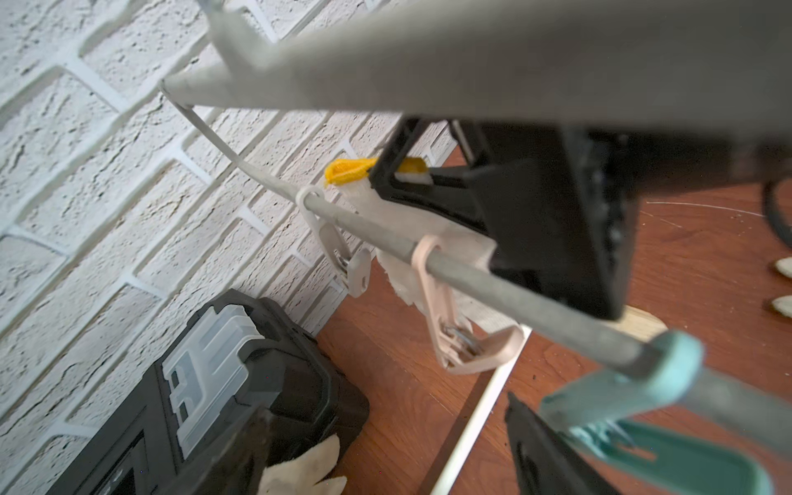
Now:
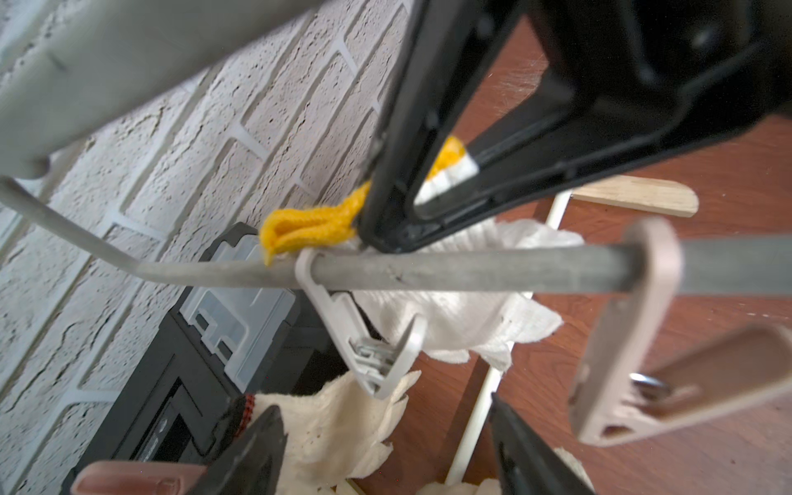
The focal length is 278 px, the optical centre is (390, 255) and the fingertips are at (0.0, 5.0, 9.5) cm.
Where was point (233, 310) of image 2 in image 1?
[199, 375]
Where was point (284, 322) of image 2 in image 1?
[232, 398]
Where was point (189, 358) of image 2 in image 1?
[155, 412]
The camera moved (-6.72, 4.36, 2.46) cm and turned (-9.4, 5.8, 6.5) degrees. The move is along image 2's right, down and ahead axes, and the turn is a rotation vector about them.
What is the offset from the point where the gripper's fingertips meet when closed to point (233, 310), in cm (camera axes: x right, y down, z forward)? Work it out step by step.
Same point in image 1: (199, 375)
Lens distortion: small
With the camera's turn undone = (199, 375) rotated by (9.4, -5.8, -6.5) degrees = (181, 353)
Disparity in x = 181 − 233 = -52 px
Pixels from centre = 181 − 390 = -209 px
Depth = (focal length × move right − pixels from centre × move ahead) / disparity = (278 × (-6.72) − (-209) × 2.46) / (-52) = (-1868.16 − (-514.14)) / (-52) = -1354.02 / (-52) = 26.0 cm
Right of the camera ≈ -14.7 cm
Down from the camera ≈ 4.9 cm
Offset = (right, down, depth) − fingertips = (-14.7, 4.9, 26.0) − (0.0, 5.0, 9.5) = (-14.7, -0.1, 16.5) cm
Would the fingertips close on that exact spot? no
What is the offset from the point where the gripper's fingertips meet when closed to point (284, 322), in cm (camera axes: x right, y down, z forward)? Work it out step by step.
Same point in image 1: (232, 398)
Lens distortion: small
With the camera's turn undone = (232, 398) rotated by (9.4, -5.8, -6.5) degrees = (221, 369)
Disparity in x = 221 − 284 = -63 px
Pixels from centre = 221 − 390 = -169 px
Depth = (focal length × move right − pixels from centre × move ahead) / disparity = (278 × (-6.72) − (-169) × 2.46) / (-63) = (-1868.16 − (-415.74)) / (-63) = -1452.42 / (-63) = 23.1 cm
Right of the camera ≈ -8.8 cm
Down from the camera ≈ 5.2 cm
Offset = (right, down, depth) − fingertips = (-8.8, 5.2, 23.1) − (0.0, 5.0, 9.5) = (-8.8, 0.2, 13.6) cm
Would the fingertips close on that exact spot? no
